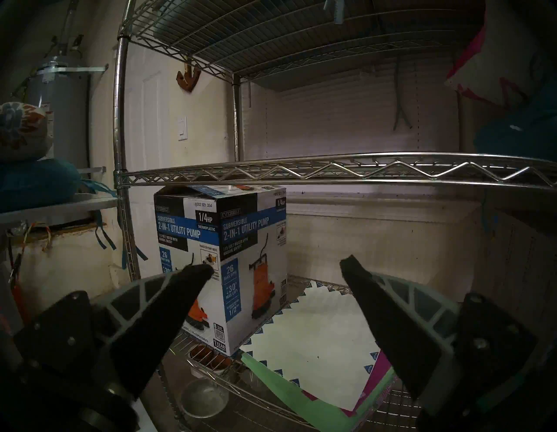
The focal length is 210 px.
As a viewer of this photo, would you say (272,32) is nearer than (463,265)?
Yes

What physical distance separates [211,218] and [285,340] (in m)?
0.281

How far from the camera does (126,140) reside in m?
1.383

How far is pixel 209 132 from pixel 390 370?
3.381ft

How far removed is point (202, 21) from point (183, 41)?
0.351 ft

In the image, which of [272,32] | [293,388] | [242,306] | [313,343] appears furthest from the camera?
[272,32]

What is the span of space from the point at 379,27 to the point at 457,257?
0.695 meters

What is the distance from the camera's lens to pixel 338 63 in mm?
626

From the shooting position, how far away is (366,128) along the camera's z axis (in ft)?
2.316

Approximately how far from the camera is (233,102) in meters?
0.758

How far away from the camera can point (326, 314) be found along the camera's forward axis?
46.7cm

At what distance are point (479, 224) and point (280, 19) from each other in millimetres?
785

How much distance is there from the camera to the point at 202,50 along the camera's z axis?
544 mm

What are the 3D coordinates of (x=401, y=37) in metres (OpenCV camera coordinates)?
(0.338, -0.466, 0.466)

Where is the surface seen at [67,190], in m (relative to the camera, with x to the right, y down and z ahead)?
(-0.416, -0.041, 0.350)

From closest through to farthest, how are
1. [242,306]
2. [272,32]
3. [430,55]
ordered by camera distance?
[242,306] → [272,32] → [430,55]

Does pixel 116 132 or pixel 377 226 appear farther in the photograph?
pixel 377 226

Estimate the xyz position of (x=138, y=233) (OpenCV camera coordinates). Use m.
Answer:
(-1.012, 0.166, 1.471)

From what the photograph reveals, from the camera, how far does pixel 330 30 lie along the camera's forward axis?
47.4cm

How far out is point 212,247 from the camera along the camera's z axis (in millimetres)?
367

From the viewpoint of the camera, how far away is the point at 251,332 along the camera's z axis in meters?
0.460

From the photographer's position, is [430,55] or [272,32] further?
[430,55]

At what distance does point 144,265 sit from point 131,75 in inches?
54.41
